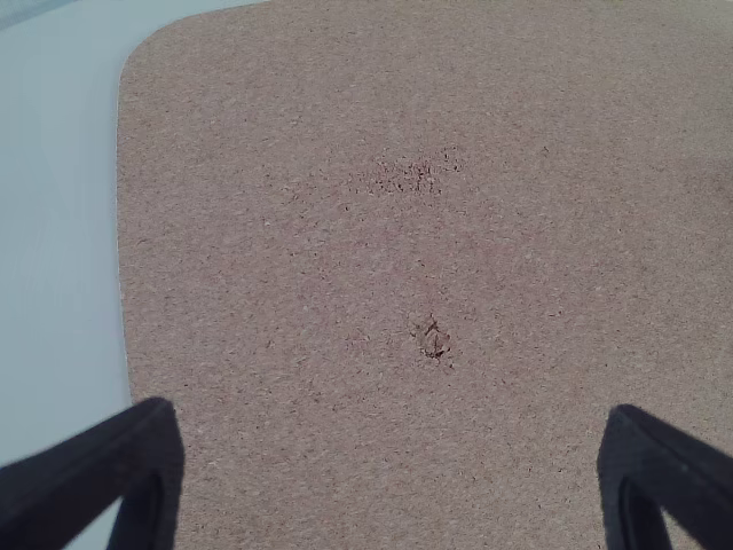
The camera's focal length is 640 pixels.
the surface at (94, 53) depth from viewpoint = 28 centimetres
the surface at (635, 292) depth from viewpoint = 26 centimetres
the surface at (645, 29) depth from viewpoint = 31 centimetres
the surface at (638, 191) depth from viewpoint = 27 centimetres
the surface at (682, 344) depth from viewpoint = 25 centimetres
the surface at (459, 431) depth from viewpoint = 23 centimetres
